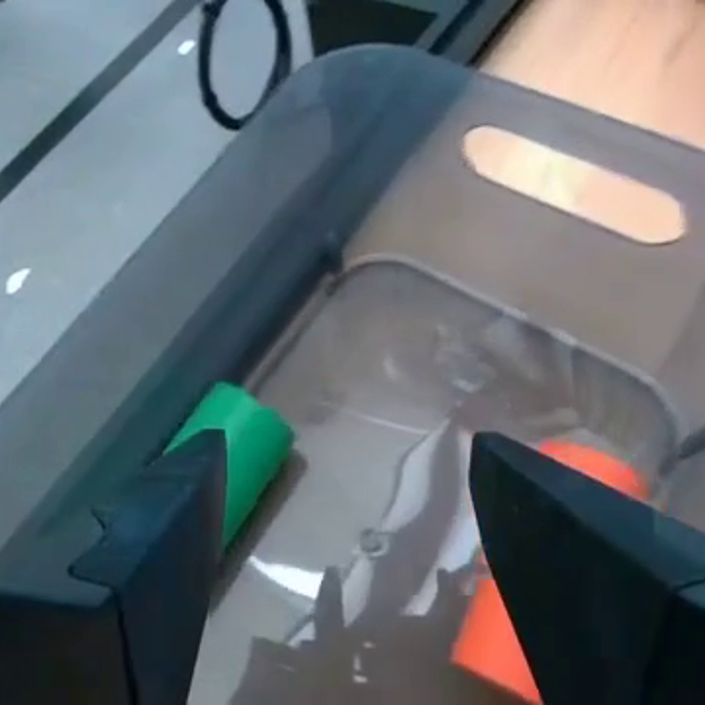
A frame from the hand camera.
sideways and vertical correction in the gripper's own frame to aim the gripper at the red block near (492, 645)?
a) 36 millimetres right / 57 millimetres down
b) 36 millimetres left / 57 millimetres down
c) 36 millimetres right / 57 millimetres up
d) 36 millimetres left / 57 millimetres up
a)

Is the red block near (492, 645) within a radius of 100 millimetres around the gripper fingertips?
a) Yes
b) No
a)

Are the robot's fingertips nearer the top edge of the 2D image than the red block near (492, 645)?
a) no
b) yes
b)

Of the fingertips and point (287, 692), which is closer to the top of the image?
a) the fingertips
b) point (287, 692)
a)

